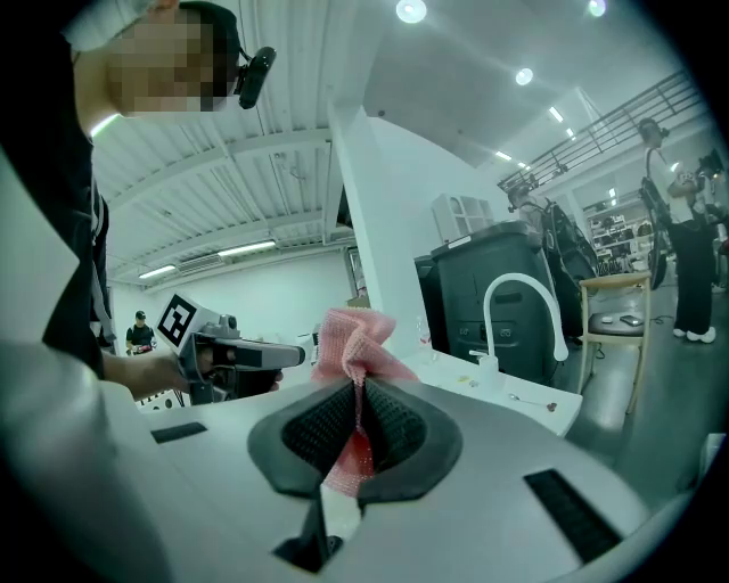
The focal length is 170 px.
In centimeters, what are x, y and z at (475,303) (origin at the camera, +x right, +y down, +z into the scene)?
(58.0, 8.4, 78.9)

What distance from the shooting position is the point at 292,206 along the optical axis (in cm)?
260.0

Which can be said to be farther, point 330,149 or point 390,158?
point 390,158

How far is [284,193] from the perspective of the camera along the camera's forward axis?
87.52 inches

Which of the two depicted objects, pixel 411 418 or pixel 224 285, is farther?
pixel 224 285

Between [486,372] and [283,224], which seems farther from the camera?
[283,224]

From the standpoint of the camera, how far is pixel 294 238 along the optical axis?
3.388m

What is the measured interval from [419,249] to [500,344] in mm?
1637

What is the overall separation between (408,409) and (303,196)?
2944 mm

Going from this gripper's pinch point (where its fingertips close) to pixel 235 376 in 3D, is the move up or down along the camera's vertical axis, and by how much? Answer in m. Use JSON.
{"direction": "down", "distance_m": 0.055}

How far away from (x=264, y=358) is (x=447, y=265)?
976mm

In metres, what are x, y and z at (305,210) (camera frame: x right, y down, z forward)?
(-1.002, -1.361, 2.801)

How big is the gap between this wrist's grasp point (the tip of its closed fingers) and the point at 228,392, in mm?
175

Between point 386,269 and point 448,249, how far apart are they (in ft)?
1.129

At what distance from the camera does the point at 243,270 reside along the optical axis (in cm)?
335.9

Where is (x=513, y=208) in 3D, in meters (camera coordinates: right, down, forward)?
(3.026, -1.576, 2.625)

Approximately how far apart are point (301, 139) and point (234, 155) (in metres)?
0.672

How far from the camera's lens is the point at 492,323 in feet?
2.341

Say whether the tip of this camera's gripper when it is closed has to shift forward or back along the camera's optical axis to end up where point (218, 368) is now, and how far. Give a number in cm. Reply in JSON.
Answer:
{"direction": "forward", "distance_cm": 5.2}

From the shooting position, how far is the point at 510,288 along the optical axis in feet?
2.055

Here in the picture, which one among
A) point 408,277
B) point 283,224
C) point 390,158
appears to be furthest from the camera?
point 283,224

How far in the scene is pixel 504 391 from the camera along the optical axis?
1.266ft

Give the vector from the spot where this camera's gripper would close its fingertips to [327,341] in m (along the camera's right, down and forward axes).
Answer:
(-0.017, -0.016, 0.006)

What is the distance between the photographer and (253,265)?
339.1 centimetres

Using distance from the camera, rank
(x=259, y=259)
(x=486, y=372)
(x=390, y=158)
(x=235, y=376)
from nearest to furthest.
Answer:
(x=235, y=376), (x=486, y=372), (x=390, y=158), (x=259, y=259)

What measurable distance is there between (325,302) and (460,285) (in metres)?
3.130

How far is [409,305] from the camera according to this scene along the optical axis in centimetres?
90.6
